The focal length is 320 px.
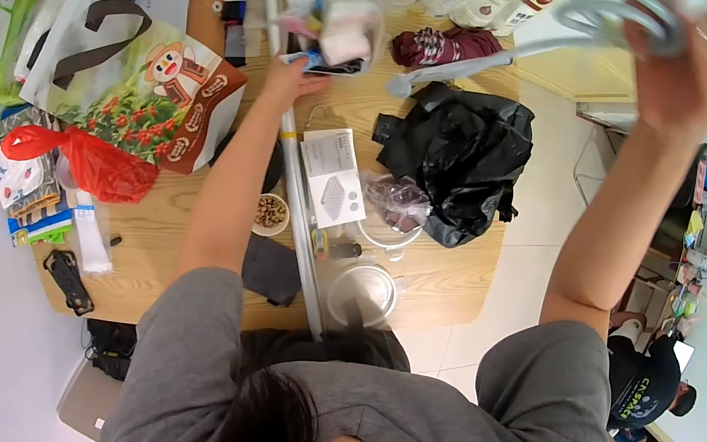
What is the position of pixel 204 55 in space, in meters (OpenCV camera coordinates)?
(-0.200, -0.230, 0.366)

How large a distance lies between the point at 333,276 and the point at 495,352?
14.79 inches

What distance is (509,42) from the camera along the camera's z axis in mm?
606

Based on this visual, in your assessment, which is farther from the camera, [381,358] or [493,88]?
[493,88]

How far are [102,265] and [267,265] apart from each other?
1.260 ft

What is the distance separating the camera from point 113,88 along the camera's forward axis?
1.038ft

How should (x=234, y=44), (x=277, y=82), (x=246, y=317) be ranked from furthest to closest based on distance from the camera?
(x=246, y=317) → (x=234, y=44) → (x=277, y=82)

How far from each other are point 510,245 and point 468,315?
47.27 inches

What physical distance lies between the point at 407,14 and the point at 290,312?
676 mm

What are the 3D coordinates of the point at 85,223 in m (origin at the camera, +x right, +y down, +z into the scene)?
(-0.579, 0.002, 0.519)

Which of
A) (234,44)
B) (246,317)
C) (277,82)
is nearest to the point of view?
(277,82)

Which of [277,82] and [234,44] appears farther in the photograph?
[234,44]

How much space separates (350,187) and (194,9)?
454 mm

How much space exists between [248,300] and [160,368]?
45.4 cm

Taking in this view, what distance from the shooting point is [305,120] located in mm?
571

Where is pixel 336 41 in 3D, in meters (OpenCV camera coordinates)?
(-0.022, -0.277, 0.441)

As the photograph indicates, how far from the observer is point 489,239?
69.9cm

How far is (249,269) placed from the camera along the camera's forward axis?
0.645 m

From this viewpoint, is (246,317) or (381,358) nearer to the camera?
(381,358)

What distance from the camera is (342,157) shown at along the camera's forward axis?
0.548 metres

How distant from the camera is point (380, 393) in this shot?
0.262 metres

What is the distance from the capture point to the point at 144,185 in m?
0.527

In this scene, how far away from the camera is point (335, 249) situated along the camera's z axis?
631 millimetres
